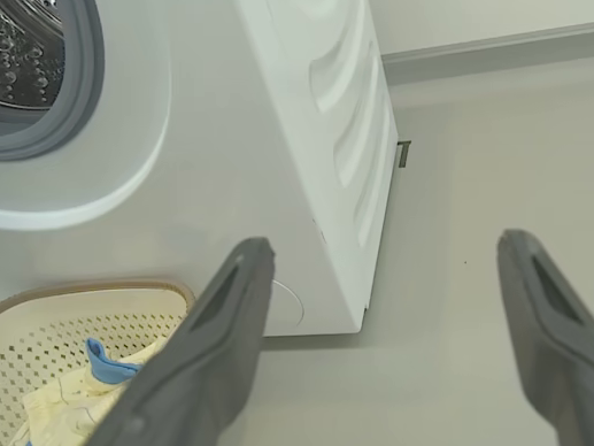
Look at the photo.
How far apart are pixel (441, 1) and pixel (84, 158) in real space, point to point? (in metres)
about 0.689 m
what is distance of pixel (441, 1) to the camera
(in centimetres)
about 97.4 cm
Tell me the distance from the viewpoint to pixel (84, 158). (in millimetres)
about 581 mm
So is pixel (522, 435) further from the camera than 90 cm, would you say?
nope
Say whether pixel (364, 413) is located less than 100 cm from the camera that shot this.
yep
